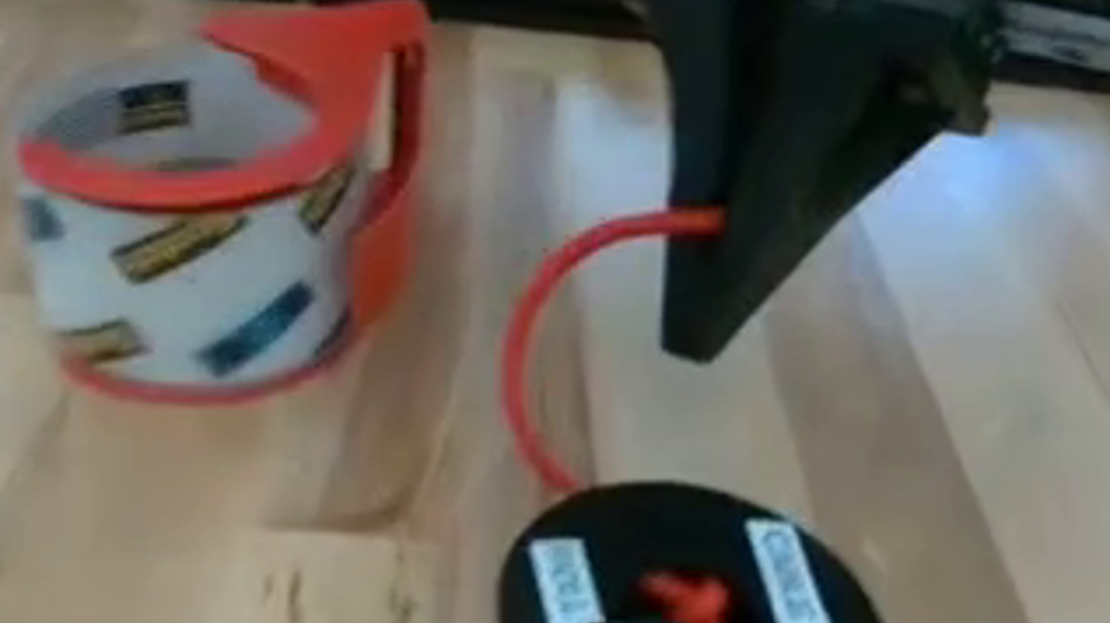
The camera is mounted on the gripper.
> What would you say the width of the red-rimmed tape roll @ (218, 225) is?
89 millimetres
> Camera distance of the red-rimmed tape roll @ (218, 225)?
245 millimetres
